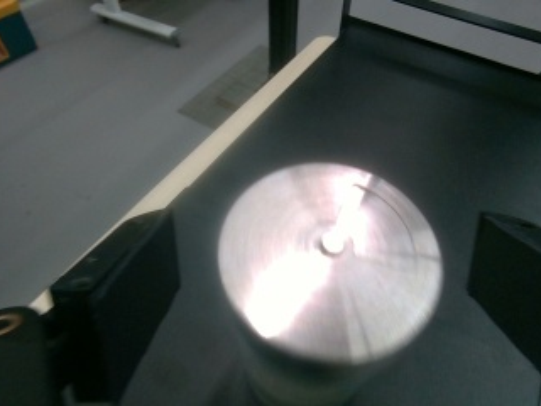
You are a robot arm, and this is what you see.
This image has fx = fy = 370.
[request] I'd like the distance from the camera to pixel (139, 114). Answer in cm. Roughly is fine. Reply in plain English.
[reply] The camera is separated from pixel (139, 114) by 145 cm.
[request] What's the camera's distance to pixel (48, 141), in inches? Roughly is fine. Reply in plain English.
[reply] Seen from the camera, pixel (48, 141) lies at a depth of 54 in.
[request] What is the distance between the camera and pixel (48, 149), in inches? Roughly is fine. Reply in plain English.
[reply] From the lens, pixel (48, 149) is about 53 in away.
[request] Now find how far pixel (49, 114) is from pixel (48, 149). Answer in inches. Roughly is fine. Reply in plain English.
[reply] In the real scene, pixel (48, 149) and pixel (49, 114) are separated by 8 in, point to point.
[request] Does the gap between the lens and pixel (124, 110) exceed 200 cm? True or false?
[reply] false
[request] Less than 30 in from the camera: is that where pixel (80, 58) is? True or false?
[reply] false
